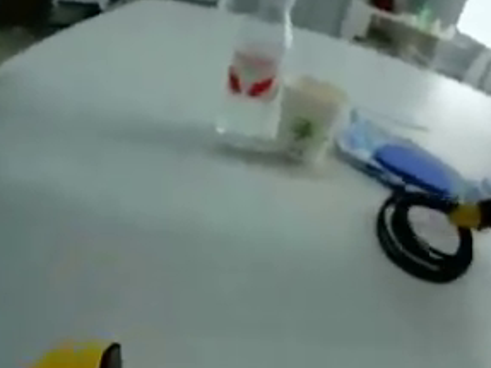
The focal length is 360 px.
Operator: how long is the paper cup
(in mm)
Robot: 95 millimetres
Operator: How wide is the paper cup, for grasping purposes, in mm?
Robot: 60 millimetres
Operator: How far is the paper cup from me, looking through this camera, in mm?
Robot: 352 millimetres
